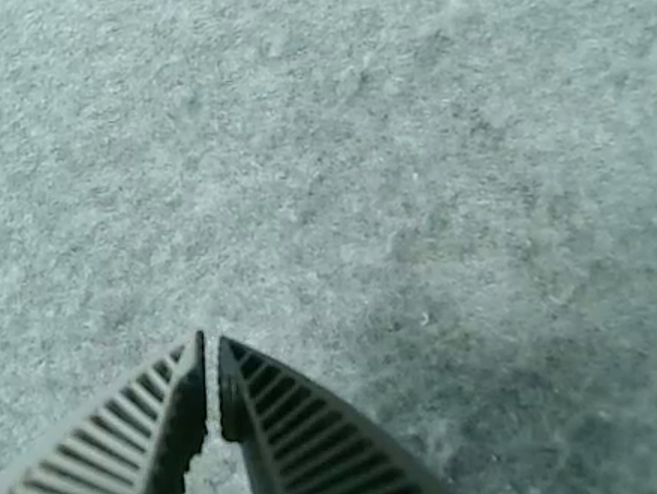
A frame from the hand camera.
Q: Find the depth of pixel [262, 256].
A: ~0.221 m
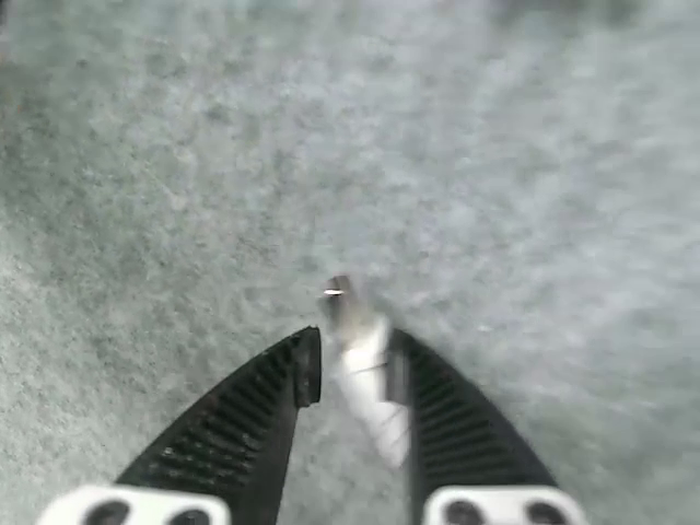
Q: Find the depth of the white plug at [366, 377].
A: ~0.156 m
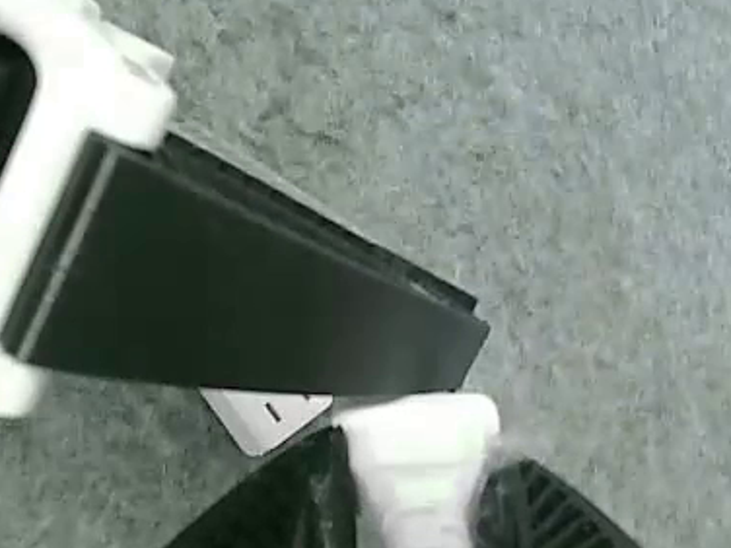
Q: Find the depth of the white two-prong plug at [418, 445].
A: ~0.125 m
